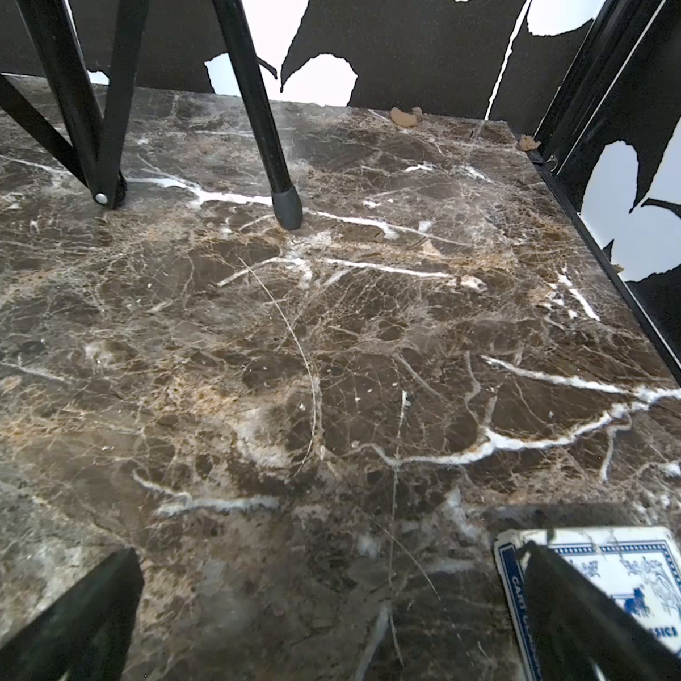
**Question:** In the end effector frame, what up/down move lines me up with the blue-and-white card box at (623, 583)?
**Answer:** down: 5 cm

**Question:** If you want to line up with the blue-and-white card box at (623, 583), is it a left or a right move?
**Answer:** right

